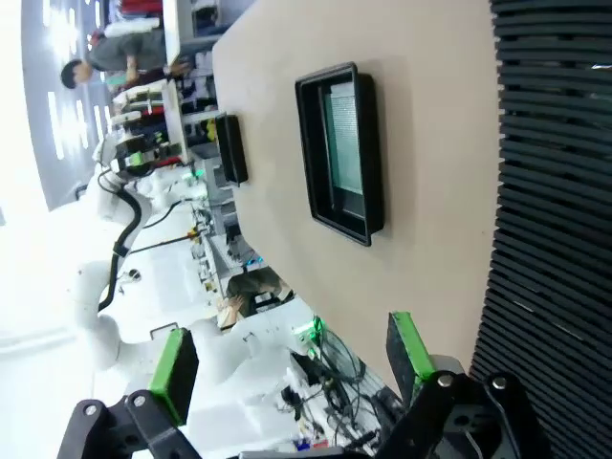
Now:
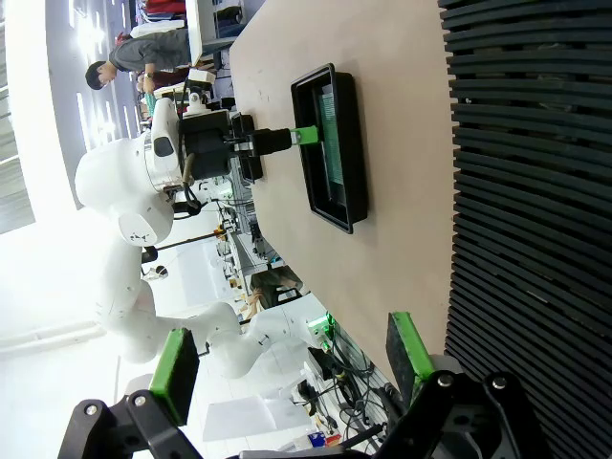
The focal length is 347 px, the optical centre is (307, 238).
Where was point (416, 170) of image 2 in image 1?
[442, 181]
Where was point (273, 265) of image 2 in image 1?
[248, 268]
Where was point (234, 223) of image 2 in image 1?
[209, 225]
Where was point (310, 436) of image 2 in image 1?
[295, 442]
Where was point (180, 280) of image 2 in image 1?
[153, 284]
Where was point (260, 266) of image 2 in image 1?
[235, 269]
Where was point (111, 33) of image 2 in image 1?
[84, 33]
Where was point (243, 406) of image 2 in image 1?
[226, 415]
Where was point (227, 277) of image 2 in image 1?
[202, 281]
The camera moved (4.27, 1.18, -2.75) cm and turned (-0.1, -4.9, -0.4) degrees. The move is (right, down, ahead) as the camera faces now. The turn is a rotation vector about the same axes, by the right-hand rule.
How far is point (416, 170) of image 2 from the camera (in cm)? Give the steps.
Same point in image 1: (442, 181)
Lens distortion: too large to triangulate
Depth ~ 29.8 cm
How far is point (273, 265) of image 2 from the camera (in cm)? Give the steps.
Same point in image 1: (248, 268)
Lens distortion: small
Without the rotation = (248, 268) rotated by (0.1, 4.9, 0.4) degrees = (278, 267)
Parallax in x = 278 - 273 = 5 px, too small to triangulate
Depth ~ 293.9 cm
